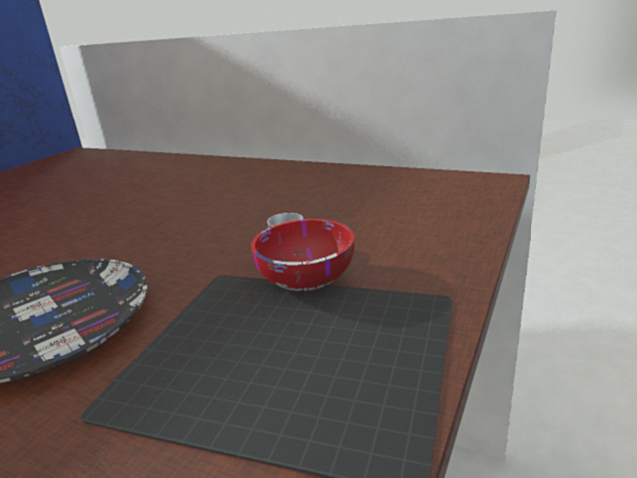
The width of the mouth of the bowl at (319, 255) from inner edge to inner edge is 0.11 m.
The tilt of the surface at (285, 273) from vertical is 7 degrees.
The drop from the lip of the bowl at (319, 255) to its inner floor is 0.05 m.
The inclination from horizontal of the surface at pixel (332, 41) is 90 degrees.
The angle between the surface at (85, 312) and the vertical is 90 degrees.
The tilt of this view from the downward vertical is 65 degrees.
